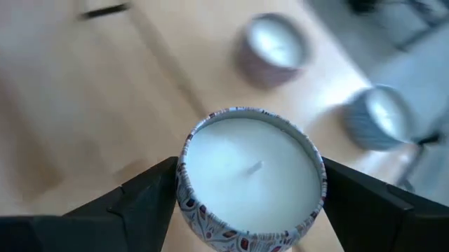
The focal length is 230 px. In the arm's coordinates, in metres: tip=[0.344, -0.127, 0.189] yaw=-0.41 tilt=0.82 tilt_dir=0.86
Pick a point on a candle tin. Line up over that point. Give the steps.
Candle tin: at (252, 175)
Spot straight below the gripper: (250, 165)
Error right in the image ~ -0.006 m
Error up in the image ~ -0.008 m
Image right, in the arm's axes = (cos(yaw), sin(yaw)) = (cos(-0.41), sin(-0.41)) = (0.917, -0.399)
Image up, in the arm's axes = (-sin(yaw), cos(yaw)) = (0.399, 0.917)
Move = error right * image right + error up * image up = -0.006 * (0.917, -0.399) + (-0.008) * (0.399, 0.917) = (-0.009, -0.005) m
Goal = tip + move = (0.344, -0.127) + (-0.009, -0.005) = (0.335, -0.132) m
Length of the move = sqrt((-0.009)**2 + (-0.005)**2) = 0.010 m
Lined up before moving (within 0.02 m)? 0.010 < 0.02, so yes
